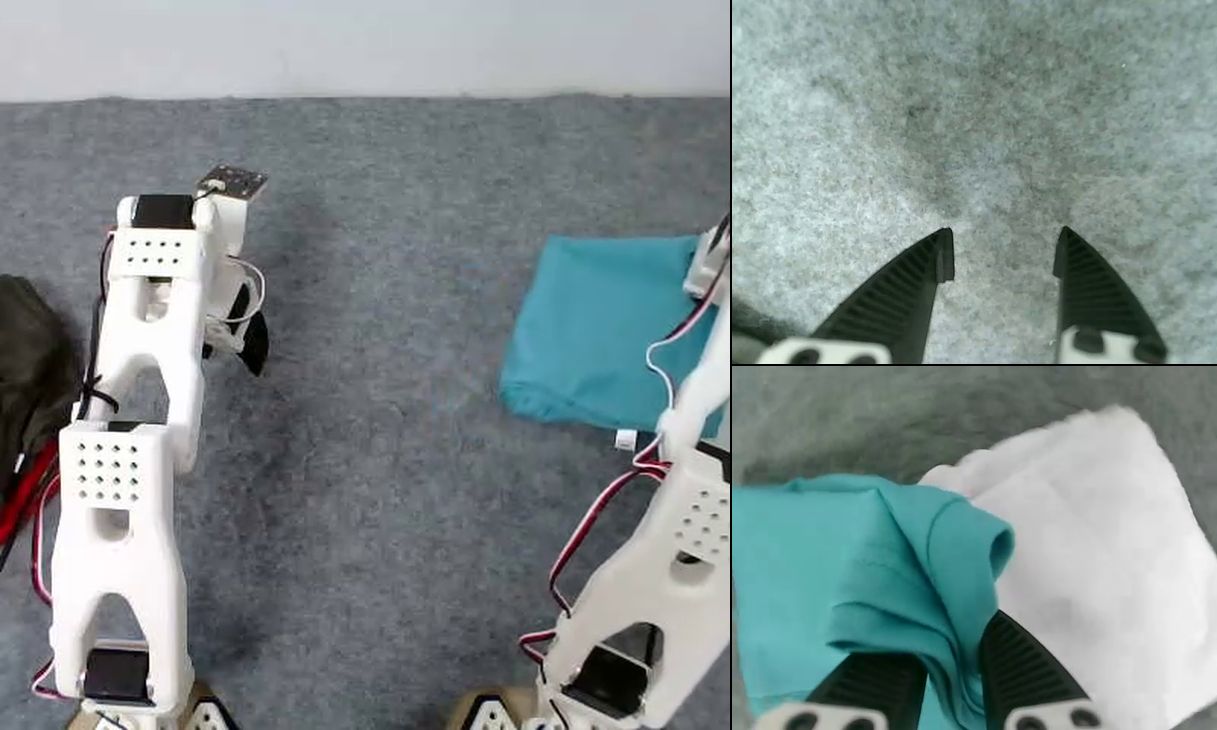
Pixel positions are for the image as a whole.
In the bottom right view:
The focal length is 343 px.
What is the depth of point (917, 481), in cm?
18.1
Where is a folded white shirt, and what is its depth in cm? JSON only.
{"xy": [1088, 540], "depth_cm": 17.8}
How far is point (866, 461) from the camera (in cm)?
18.2
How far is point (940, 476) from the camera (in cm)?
17.7
